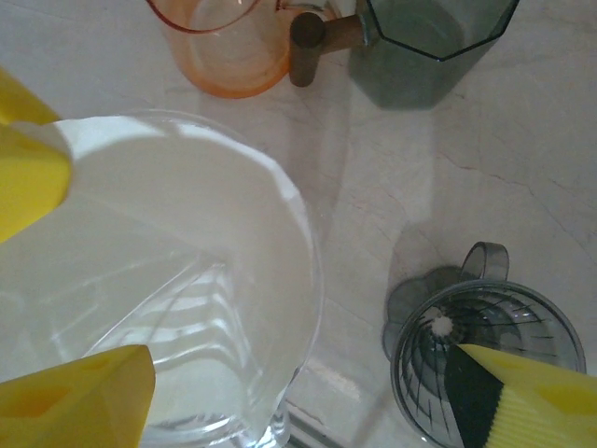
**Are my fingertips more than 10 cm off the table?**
Yes.

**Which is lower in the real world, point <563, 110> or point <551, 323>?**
Point <563, 110>.

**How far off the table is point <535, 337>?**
6.2 cm.

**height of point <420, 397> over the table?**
6.4 cm.

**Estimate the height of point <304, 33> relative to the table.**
9.3 cm.

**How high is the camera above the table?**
29.2 cm.

